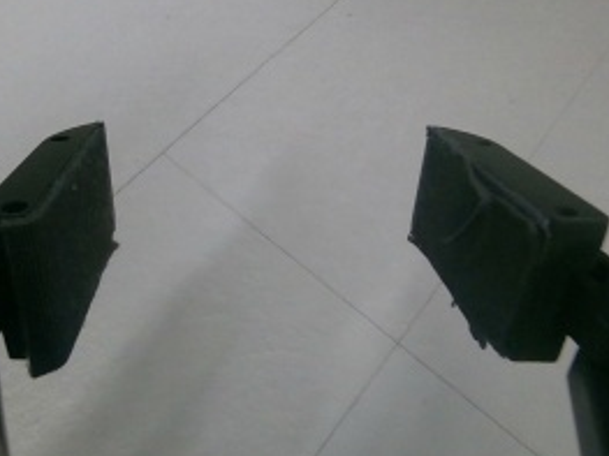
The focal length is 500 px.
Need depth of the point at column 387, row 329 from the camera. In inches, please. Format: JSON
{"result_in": 5.8}

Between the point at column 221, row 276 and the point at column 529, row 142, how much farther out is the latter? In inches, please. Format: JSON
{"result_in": 1.4}

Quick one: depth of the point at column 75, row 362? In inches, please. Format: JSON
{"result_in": 5.1}

